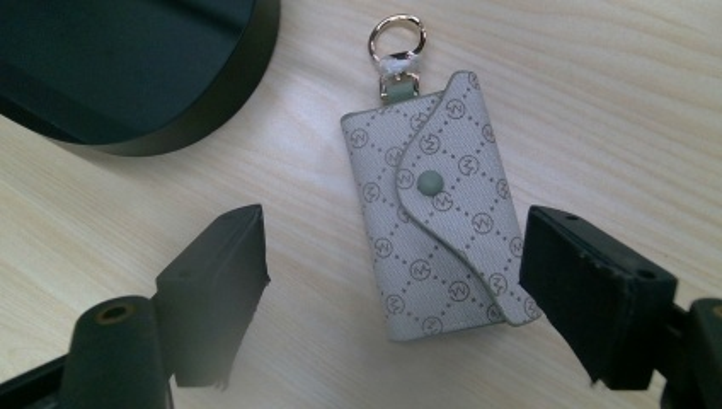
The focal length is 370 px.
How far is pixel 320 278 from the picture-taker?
0.588ft

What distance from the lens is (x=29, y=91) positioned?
0.669ft

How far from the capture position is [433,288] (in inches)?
6.04

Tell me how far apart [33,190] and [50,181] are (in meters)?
0.011

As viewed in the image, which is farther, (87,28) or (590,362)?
(87,28)

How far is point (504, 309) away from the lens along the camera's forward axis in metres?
0.142

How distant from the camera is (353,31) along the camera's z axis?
187 mm

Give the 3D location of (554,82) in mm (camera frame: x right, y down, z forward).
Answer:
(92, -57, 174)

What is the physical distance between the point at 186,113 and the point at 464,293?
14.2cm

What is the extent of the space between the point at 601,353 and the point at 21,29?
30.1 centimetres

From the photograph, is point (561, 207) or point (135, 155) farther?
point (135, 155)

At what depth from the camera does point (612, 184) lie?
168 millimetres

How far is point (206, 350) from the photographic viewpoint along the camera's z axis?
67 millimetres

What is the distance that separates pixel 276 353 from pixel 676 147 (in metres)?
0.209

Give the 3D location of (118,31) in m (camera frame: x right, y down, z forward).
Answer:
(-0.131, -0.094, 0.199)

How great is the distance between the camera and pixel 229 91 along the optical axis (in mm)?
173

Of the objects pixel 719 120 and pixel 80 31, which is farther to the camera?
pixel 80 31

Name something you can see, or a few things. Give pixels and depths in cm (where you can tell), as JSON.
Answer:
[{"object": "small grey patterned key pouch", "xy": [443, 208], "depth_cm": 14.9}, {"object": "metal ring", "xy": [395, 34]}]
